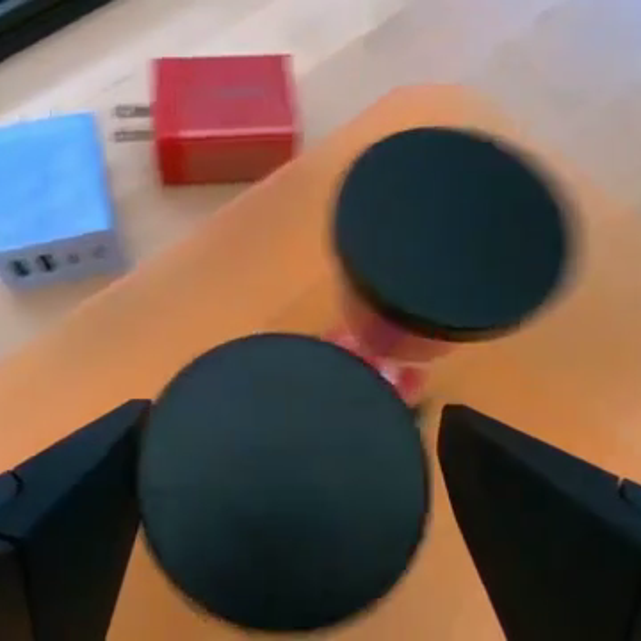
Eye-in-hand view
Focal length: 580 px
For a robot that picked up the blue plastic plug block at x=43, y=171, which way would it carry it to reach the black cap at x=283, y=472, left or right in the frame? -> right
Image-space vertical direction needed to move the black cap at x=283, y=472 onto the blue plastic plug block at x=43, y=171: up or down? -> up
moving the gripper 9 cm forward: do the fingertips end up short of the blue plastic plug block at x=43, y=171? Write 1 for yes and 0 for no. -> 1
